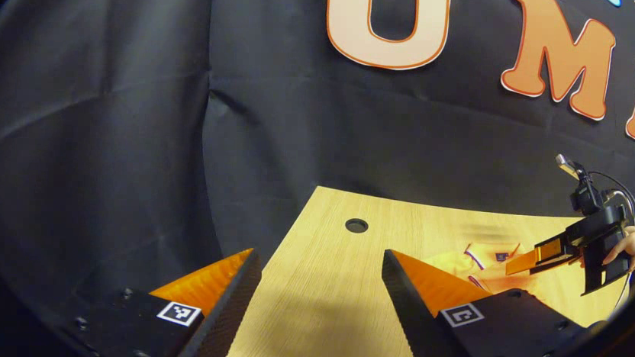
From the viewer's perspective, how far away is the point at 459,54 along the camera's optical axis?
308 mm

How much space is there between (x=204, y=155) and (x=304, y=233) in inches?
15.42

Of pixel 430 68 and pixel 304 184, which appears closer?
pixel 430 68

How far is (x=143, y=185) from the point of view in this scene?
0.459 metres

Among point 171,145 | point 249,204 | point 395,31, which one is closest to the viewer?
point 395,31

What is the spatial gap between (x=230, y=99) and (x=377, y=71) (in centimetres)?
33.8

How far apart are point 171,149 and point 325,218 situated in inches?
15.49

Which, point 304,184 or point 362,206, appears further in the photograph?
point 304,184

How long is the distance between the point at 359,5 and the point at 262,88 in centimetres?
28.7

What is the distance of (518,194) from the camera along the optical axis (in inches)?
15.41

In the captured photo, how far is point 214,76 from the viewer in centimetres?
49.4

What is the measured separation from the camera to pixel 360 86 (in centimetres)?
41.5

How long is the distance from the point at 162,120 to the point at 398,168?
524 millimetres

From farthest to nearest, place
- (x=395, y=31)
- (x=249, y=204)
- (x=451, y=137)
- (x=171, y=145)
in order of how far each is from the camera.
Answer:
(x=249, y=204), (x=171, y=145), (x=451, y=137), (x=395, y=31)

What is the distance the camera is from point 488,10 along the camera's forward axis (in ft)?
0.773

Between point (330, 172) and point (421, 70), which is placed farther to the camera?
point (330, 172)

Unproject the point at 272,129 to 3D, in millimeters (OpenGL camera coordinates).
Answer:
(-103, 126, -541)

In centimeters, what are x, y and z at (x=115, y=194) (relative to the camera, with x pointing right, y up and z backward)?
(-44.4, -5.8, -40.3)

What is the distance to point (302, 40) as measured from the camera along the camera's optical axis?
15.72 inches

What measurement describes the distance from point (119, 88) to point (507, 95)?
74.3cm

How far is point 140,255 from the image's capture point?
1.583 feet

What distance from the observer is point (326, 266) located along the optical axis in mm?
291

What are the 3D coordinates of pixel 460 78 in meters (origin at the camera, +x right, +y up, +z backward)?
(0.246, 0.187, -0.331)
